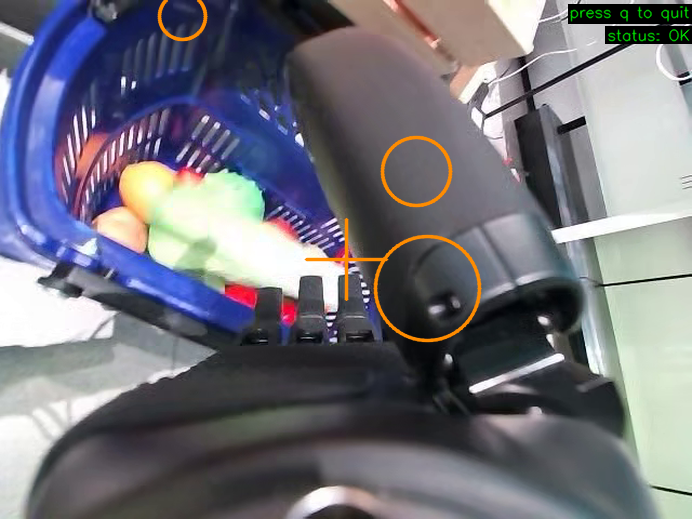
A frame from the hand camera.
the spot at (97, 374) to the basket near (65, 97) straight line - 380 mm
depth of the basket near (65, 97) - 205 mm
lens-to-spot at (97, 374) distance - 437 mm
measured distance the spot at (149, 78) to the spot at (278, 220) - 249 mm
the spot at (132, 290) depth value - 198 mm
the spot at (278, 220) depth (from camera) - 527 mm
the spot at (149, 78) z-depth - 328 mm
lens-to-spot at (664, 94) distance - 1016 mm
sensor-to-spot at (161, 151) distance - 462 mm
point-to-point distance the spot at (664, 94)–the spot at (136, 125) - 1431 mm
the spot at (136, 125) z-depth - 377 mm
